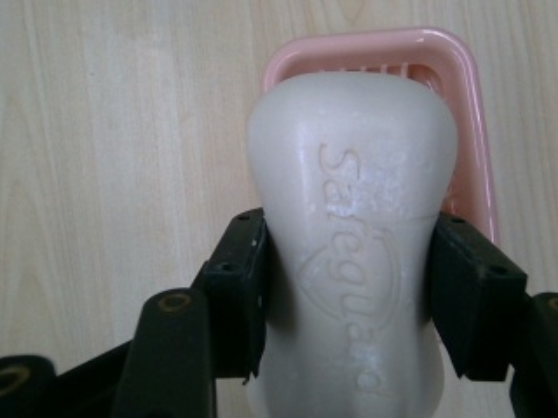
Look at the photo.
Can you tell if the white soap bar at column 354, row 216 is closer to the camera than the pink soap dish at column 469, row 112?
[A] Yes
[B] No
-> A
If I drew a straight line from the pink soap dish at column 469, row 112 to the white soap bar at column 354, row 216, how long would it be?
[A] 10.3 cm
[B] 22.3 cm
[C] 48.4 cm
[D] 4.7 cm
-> A
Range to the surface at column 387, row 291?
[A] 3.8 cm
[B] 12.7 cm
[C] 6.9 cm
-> C
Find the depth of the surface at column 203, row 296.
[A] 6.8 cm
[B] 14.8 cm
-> A
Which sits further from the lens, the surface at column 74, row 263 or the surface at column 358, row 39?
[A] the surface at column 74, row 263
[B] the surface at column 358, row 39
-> A
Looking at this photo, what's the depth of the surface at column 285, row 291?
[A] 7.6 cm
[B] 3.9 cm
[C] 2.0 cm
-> A
